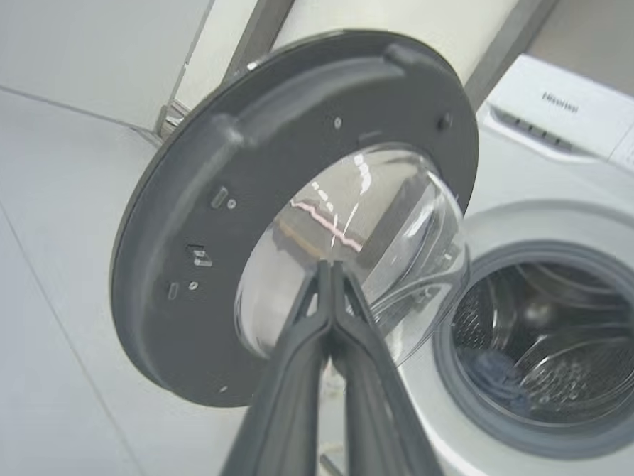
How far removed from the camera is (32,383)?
62.3 cm

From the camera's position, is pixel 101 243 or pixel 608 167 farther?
pixel 101 243

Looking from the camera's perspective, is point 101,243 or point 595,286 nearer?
point 595,286

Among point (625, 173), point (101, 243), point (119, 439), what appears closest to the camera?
point (625, 173)

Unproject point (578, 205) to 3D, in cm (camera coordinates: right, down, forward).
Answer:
(37.3, -4.6, 46.8)

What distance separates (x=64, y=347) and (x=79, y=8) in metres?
1.486

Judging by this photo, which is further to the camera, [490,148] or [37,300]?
[37,300]

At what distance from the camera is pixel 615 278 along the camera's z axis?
45.9 cm

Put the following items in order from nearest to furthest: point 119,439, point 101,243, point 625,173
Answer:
point 625,173 → point 119,439 → point 101,243

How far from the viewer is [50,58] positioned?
1508 mm

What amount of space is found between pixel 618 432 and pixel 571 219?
323 mm

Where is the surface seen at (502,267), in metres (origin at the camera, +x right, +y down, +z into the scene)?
(0.297, 0.048, 0.543)

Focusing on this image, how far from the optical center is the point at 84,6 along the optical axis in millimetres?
1472

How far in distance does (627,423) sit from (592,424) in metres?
0.046

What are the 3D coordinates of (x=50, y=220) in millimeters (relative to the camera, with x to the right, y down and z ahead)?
(-768, -50, 1039)

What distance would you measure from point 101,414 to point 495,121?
0.813 m

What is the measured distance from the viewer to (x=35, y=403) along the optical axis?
0.594 meters

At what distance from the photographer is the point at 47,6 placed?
139.3 centimetres

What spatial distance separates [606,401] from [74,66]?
213.6cm

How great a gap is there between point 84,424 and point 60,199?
0.821m

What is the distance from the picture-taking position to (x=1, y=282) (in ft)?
2.566

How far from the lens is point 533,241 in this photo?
0.511 m

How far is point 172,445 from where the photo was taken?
0.622 meters
